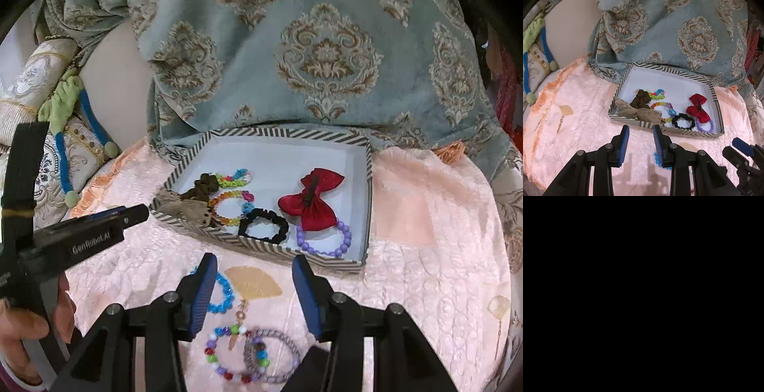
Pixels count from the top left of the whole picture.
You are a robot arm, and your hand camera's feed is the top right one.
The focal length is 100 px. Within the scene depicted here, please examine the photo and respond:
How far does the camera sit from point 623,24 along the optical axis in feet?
0.952

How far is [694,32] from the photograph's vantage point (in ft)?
0.954

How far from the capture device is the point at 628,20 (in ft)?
0.936

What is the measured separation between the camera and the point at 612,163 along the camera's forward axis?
5.9cm

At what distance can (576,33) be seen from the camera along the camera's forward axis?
329mm

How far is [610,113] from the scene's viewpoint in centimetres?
21.6

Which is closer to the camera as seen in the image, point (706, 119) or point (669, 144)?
point (669, 144)

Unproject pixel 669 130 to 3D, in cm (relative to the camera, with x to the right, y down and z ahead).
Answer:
(6.1, 7.7, 21.6)

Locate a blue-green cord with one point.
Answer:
[525,72]

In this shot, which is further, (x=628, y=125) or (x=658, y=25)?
(x=658, y=25)

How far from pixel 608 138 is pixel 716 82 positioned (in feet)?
1.564

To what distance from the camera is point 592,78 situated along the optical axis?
1.133 feet

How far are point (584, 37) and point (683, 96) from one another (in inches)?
21.06

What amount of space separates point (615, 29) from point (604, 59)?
0.446ft

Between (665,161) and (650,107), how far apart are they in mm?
211

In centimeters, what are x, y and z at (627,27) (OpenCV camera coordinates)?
(-5.9, -27.7, 30.2)

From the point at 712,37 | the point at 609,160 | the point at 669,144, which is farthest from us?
the point at 712,37

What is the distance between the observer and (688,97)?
0.310m
